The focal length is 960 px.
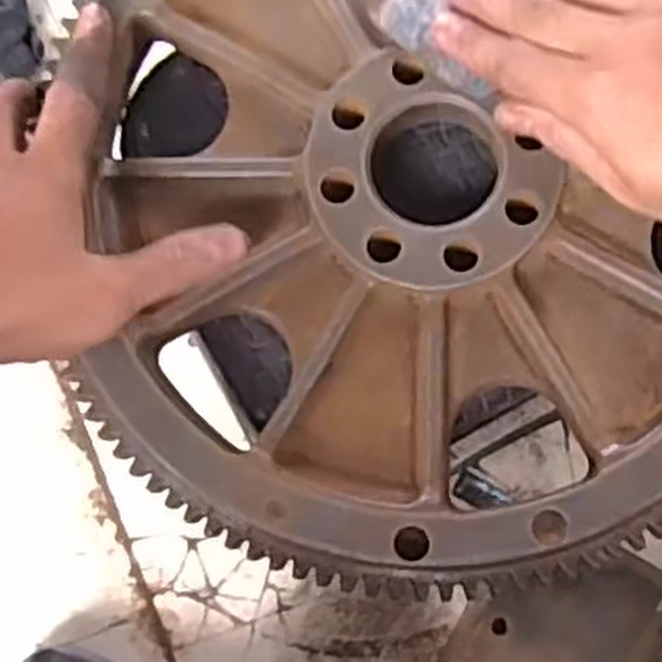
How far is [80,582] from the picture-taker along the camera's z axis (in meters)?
0.67

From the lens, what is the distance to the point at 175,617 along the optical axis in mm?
657

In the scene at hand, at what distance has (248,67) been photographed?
39.5 cm

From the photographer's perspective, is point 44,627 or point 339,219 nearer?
point 339,219

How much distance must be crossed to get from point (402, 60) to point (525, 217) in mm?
78

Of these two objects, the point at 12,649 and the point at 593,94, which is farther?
the point at 12,649

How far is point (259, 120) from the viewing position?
0.40 metres

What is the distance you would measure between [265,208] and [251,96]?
46 mm

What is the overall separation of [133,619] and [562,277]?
424 millimetres

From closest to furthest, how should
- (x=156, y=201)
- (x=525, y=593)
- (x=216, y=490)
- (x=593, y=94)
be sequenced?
(x=593, y=94)
(x=216, y=490)
(x=156, y=201)
(x=525, y=593)

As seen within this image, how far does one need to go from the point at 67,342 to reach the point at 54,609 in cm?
40.0

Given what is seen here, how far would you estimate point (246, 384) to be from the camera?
388mm

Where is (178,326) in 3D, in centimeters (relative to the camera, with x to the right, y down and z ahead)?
(-5.7, -0.1, 37.9)

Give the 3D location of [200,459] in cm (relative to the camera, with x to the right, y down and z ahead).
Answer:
(-4.7, 4.7, 35.8)

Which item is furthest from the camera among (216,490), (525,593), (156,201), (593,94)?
(525,593)

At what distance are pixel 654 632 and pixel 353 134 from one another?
1.373 feet

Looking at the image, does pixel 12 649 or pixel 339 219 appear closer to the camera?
pixel 339 219

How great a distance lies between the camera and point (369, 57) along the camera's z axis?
381 mm

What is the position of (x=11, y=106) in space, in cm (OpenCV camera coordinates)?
(-11.7, -8.3, 38.0)

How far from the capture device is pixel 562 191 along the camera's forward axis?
361 mm

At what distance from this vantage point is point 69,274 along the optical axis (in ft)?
1.08

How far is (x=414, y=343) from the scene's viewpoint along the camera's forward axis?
0.37 m

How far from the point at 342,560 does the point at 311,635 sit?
325 millimetres
